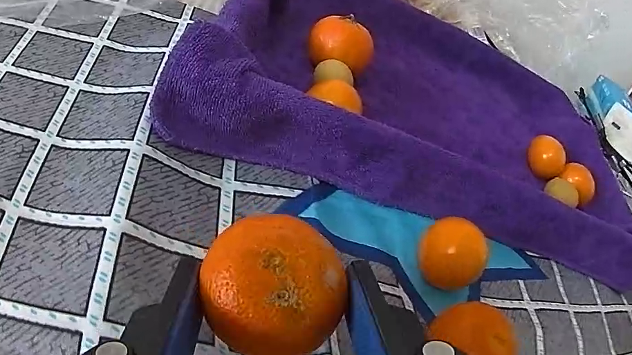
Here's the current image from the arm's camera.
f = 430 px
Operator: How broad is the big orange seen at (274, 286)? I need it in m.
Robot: about 0.04 m
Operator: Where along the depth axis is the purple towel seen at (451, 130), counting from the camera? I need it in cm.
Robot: about 28 cm
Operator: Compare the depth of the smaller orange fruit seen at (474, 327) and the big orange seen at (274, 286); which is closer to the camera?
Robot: the big orange
